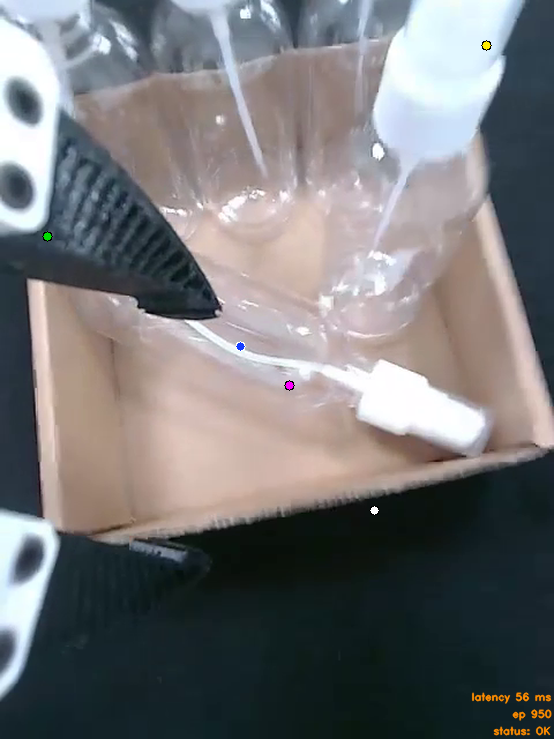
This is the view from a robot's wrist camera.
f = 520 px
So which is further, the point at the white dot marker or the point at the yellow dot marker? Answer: the point at the white dot marker
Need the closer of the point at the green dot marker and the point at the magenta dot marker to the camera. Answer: the point at the green dot marker
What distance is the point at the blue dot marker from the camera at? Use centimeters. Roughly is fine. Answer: 21 cm
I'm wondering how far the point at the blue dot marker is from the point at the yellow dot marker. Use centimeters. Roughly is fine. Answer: 14 cm
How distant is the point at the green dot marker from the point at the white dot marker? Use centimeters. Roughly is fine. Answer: 16 cm
